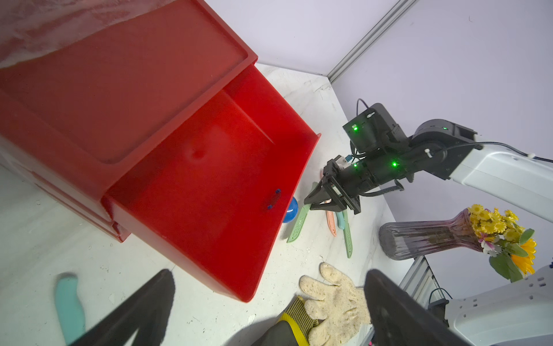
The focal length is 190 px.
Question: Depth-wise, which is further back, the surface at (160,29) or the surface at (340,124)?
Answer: The surface at (340,124).

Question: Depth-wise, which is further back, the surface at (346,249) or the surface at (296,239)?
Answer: The surface at (346,249).

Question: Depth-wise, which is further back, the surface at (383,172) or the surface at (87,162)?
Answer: The surface at (383,172).

